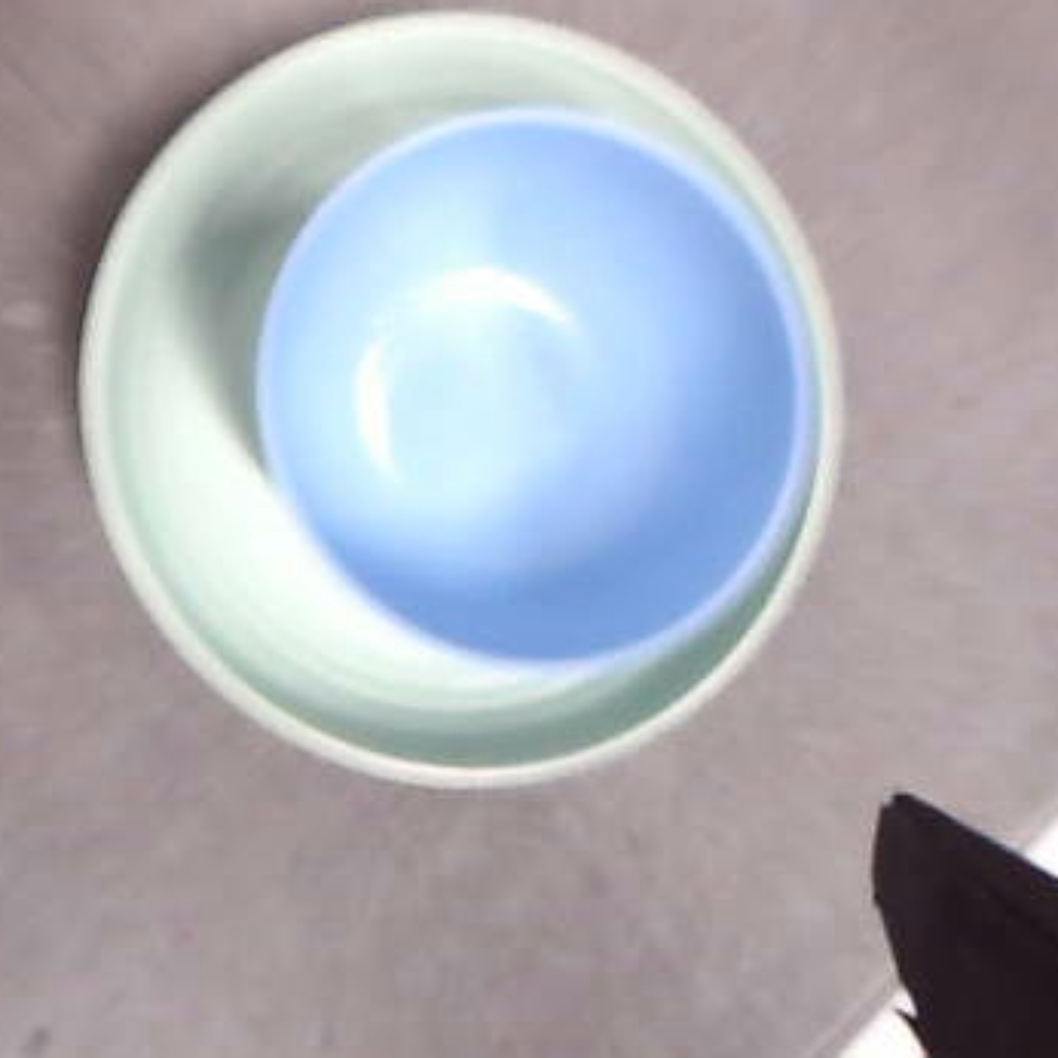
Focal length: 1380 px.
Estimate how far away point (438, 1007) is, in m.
0.379
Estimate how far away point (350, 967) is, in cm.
37.5
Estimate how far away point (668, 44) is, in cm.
41.1
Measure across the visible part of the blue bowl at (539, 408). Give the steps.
Physical span ≈ 13.3 cm
Edges: (538, 111), (538, 658)
Apparent span = 658 - 111 = 547 px
